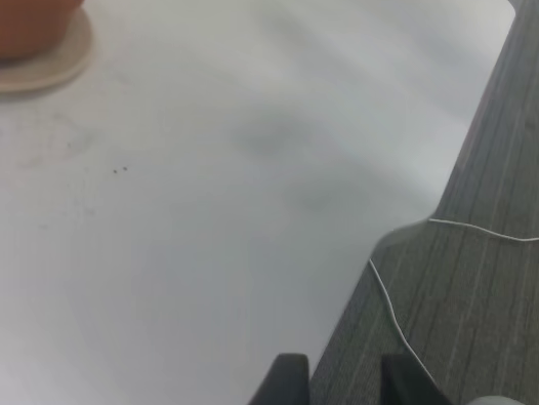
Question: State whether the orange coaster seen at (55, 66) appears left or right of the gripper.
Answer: left

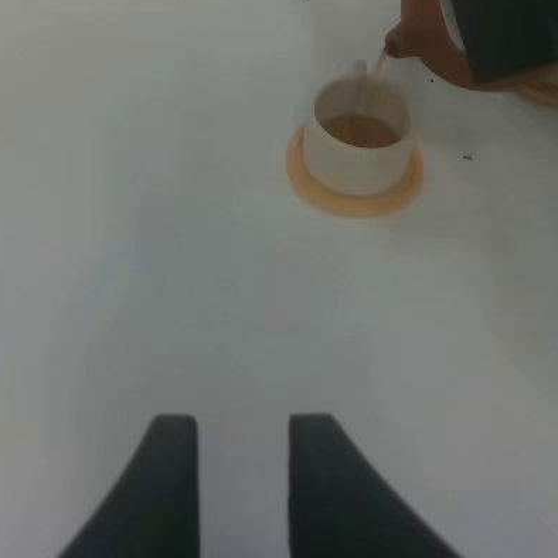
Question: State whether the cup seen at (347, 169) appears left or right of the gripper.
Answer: right

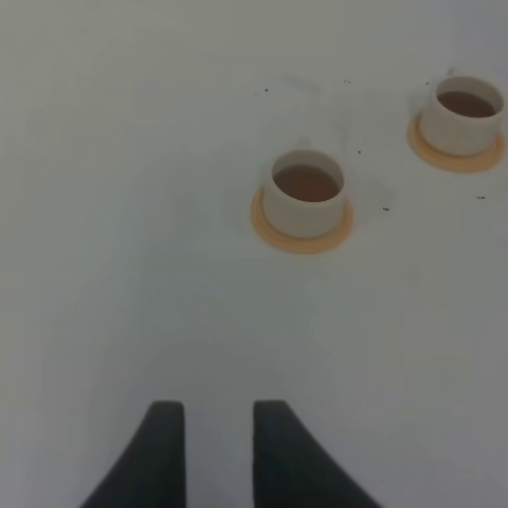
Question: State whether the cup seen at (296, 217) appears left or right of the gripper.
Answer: right

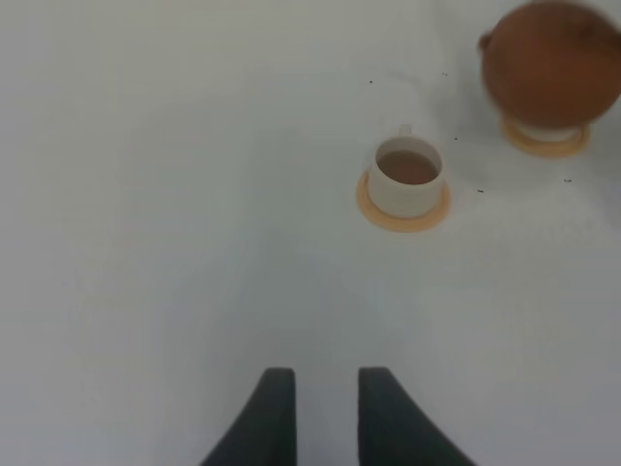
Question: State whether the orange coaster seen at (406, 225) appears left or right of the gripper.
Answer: right

